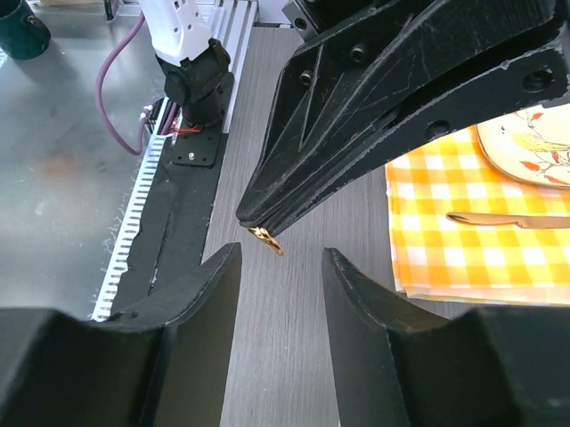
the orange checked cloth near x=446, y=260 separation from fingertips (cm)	38.2
